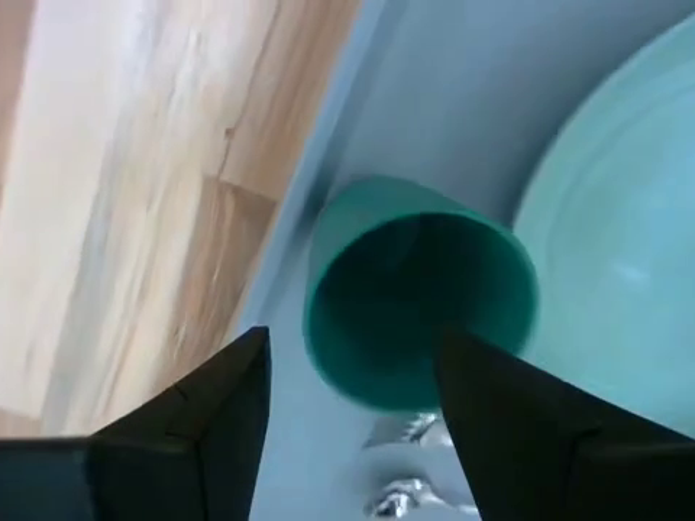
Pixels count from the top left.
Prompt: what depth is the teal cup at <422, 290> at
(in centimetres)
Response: 23.6

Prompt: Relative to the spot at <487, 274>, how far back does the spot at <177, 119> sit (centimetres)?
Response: 3.6

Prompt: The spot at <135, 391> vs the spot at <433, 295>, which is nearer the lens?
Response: spot at <433, 295>

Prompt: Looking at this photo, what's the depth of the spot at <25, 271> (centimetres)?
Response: 24.5

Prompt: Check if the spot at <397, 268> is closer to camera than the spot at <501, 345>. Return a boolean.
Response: False

